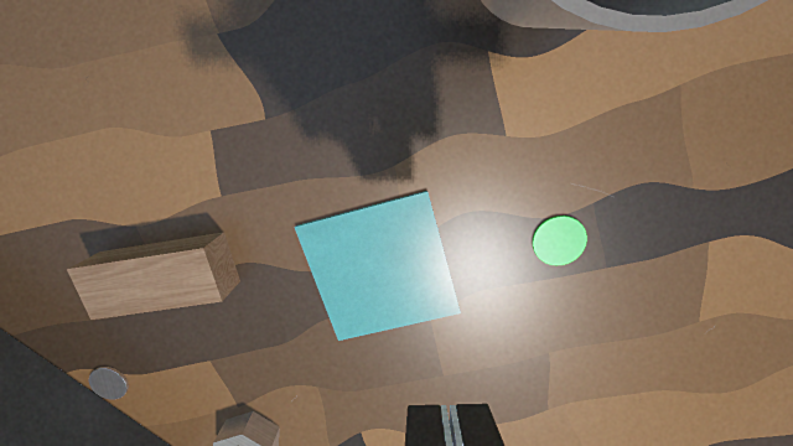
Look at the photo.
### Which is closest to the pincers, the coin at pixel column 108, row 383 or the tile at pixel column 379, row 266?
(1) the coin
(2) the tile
(2) the tile

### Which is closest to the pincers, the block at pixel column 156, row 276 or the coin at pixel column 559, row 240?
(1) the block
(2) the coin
(2) the coin

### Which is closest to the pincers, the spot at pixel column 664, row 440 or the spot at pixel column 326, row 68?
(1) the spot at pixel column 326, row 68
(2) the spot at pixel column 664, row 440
(1) the spot at pixel column 326, row 68

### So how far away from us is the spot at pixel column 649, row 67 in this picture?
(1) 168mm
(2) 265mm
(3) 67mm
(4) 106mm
(1) 168mm

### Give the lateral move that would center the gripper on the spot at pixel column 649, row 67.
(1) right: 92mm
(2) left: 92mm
(1) right: 92mm

